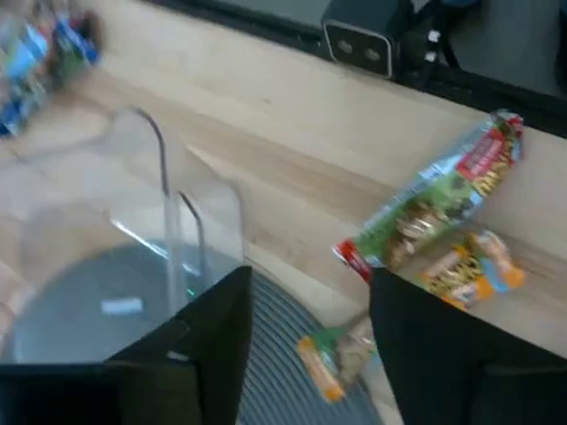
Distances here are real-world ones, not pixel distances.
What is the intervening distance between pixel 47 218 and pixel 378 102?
303mm

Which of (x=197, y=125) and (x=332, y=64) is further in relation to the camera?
(x=197, y=125)

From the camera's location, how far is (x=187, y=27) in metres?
0.317

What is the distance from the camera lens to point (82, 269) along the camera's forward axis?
0.322 metres

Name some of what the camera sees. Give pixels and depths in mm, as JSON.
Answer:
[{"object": "small orange-green bar", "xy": [330, 361], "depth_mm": 229}]

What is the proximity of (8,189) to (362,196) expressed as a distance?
1.114 ft

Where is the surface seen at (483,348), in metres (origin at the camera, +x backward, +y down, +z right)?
(-0.062, 0.022, 0.032)

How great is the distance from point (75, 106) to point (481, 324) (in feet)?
1.249

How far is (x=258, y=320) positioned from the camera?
26.3 centimetres

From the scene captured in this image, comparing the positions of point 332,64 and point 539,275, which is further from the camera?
point 332,64

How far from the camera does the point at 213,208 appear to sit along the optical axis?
287 millimetres

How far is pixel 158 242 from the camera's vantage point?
0.300 m

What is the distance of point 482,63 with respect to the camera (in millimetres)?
250

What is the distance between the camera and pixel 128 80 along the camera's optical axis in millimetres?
332

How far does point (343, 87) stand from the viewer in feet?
0.865

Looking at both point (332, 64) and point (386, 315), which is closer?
point (386, 315)

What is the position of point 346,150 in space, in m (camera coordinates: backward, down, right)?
(-0.258, -0.042, 0.042)
